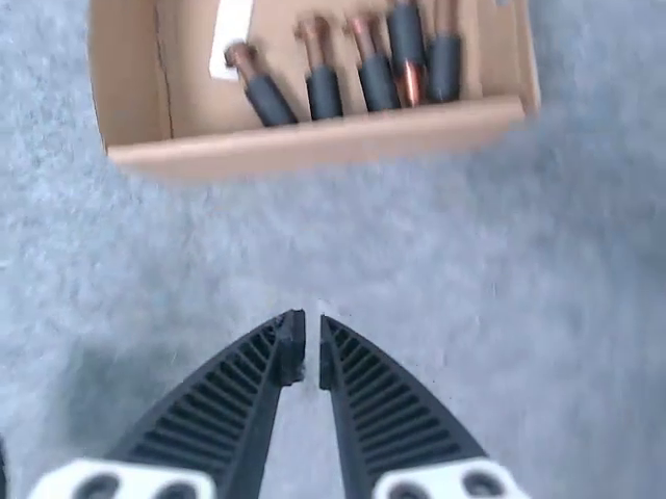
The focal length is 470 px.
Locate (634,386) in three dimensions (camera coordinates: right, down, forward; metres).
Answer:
(0.153, 0.072, 0.247)

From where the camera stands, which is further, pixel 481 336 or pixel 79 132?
pixel 79 132

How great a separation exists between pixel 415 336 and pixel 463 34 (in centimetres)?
17.0

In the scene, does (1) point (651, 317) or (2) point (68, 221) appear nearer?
(1) point (651, 317)

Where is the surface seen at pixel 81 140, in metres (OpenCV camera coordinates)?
(-0.161, -0.067, 0.290)

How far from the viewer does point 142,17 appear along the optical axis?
26.2 centimetres

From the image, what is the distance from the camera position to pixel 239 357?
11.0 cm

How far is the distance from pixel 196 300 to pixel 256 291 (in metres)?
0.04

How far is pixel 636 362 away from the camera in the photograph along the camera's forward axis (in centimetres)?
24.7

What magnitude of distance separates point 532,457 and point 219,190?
230 mm

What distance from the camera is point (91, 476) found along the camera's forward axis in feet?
0.24

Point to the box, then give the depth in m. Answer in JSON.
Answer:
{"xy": [313, 143], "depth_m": 0.220}

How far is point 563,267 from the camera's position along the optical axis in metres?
0.25

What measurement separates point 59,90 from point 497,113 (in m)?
0.26

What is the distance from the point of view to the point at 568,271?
252mm

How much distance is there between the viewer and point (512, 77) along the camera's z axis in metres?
0.21

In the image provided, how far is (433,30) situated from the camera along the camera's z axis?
259mm

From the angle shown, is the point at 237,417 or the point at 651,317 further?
the point at 651,317
